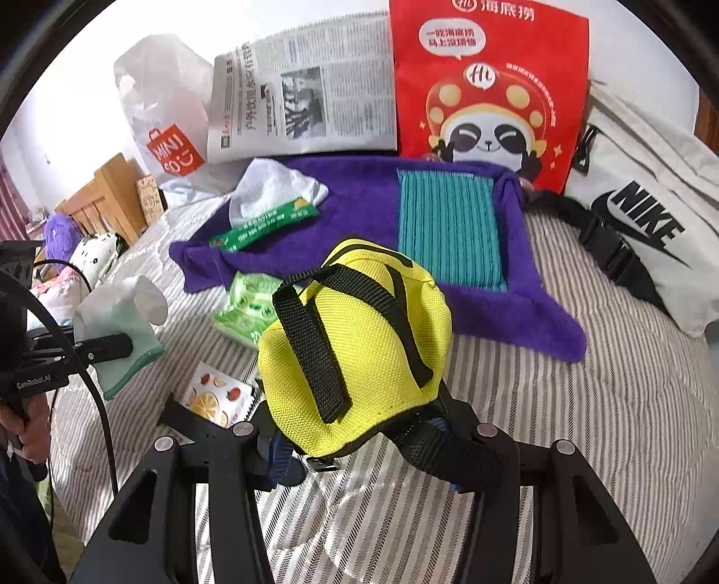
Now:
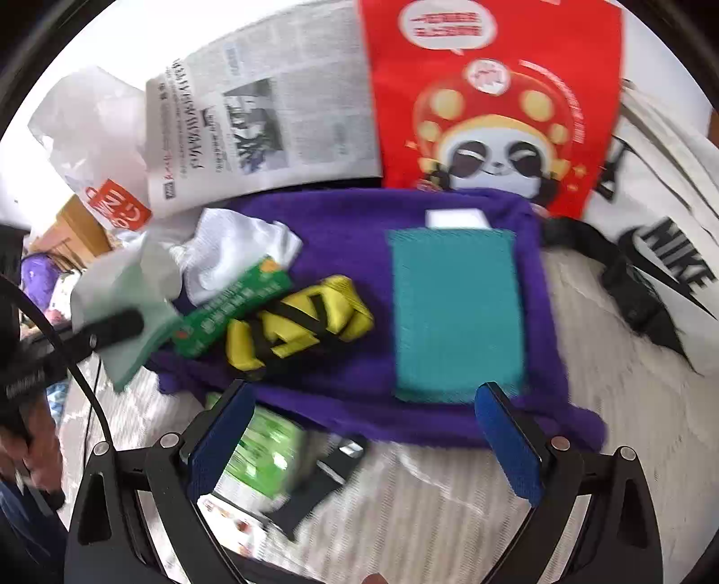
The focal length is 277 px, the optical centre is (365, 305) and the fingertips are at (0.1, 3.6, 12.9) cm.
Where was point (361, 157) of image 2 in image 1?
[383, 132]
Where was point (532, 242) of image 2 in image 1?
[514, 198]
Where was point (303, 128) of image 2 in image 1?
[341, 107]
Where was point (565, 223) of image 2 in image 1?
[547, 195]
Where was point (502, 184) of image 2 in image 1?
[492, 158]
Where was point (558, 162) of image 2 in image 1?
[536, 142]
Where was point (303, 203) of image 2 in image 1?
[334, 165]
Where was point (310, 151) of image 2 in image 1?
[344, 125]
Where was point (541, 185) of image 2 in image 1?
[522, 159]
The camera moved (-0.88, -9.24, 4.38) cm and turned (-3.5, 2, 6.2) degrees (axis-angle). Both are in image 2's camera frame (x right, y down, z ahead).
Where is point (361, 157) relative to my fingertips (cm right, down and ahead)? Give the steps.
In image 1: (383, 132)
Lens distortion: too large to triangulate
Depth by eye ≈ 24.6 cm
Right of the camera ≈ -0.3 cm
Down from the camera ≈ -14.6 cm
From the fingertips = (right, down, depth) - fingertips = (-0.3, -14.6, 24.6) - (0.1, 3.6, 12.9) = (-0.4, -18.2, 11.7) cm
Is that point where the fingertips would close? no
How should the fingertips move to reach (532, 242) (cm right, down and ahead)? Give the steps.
In image 1: (514, 198)
Lens distortion: too large to triangulate
Depth by eye ≈ 20.1 cm
Right of the camera ≈ 14.2 cm
Down from the camera ≈ -5.4 cm
From the fingertips = (right, down, depth) - fingertips = (14.2, -5.4, 20.1) - (0.1, 3.6, 12.9) = (14.1, -9.0, 7.2) cm
Is that point where the fingertips would close? no
